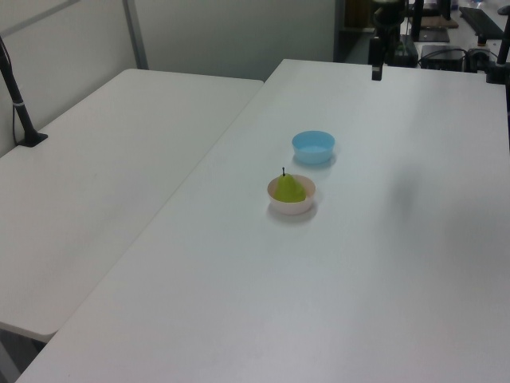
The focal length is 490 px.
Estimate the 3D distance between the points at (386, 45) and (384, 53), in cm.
1.7
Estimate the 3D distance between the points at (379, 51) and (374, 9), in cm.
8.8
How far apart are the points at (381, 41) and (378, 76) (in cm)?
8.6
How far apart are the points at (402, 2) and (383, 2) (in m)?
0.046
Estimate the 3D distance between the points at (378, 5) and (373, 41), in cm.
7.3
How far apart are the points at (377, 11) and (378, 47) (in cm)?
7.3
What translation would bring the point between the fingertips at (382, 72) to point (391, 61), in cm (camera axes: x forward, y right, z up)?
2.1, 2.6, 3.0
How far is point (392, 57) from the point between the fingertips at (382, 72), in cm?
4.9
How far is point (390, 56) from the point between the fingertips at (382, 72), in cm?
4.9
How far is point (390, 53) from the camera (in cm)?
113.8
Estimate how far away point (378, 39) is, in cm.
102.2
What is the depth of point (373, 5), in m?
1.025
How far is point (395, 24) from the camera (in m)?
1.024
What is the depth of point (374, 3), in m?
1.032
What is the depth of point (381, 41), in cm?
102.0
